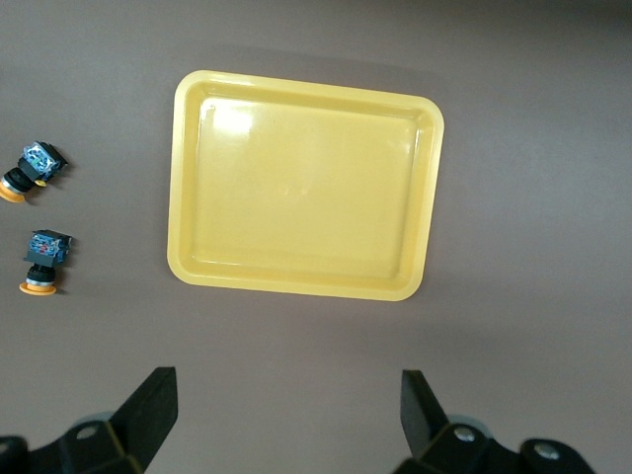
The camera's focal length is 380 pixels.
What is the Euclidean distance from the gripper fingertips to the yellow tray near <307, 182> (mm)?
~369 millimeters
